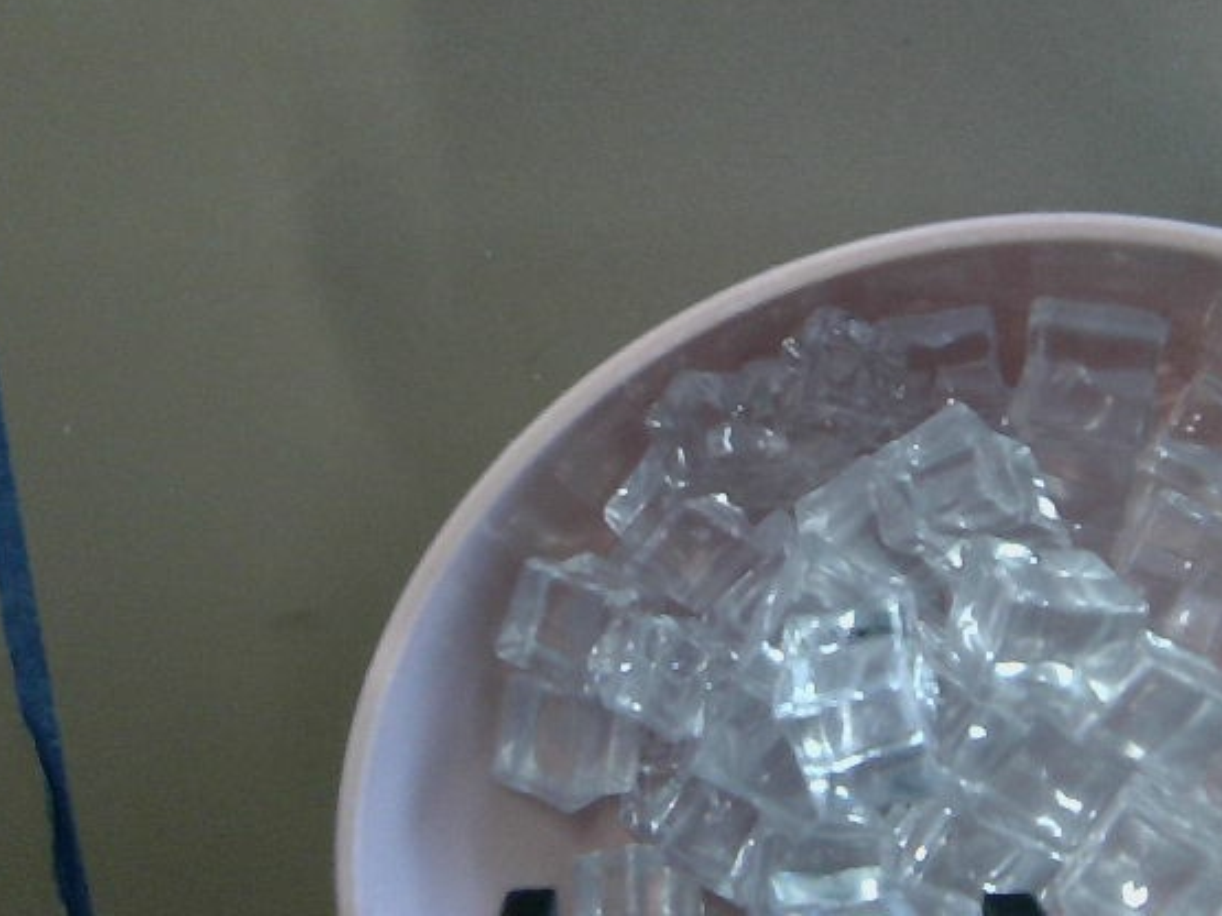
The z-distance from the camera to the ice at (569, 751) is 19.9 centimeters.
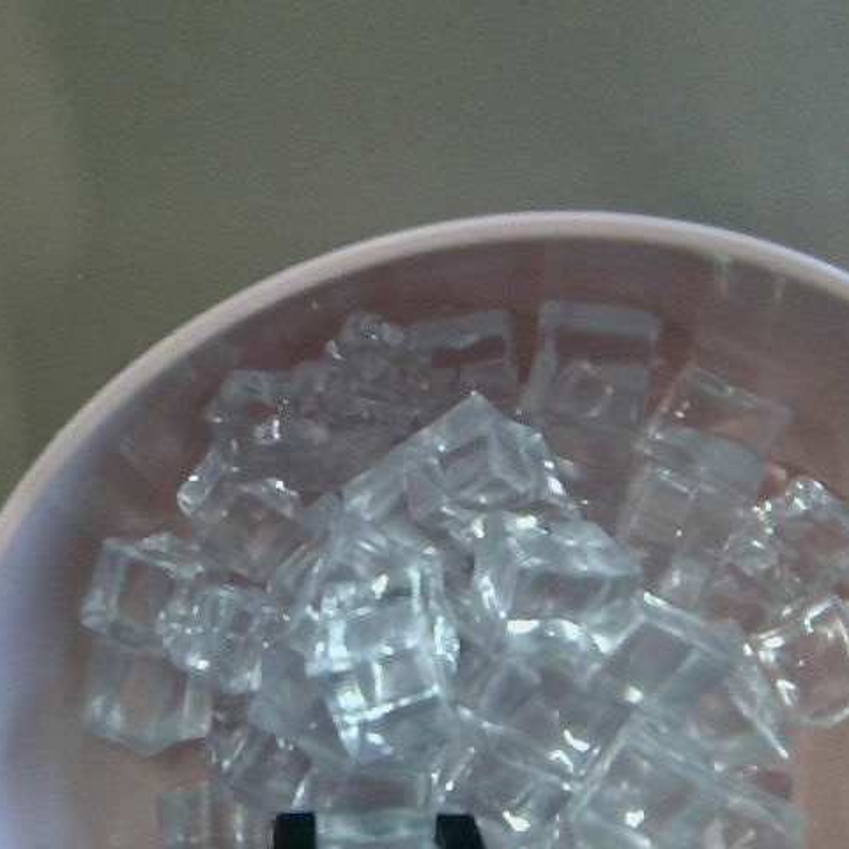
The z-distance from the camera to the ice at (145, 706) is 18.5 centimeters.
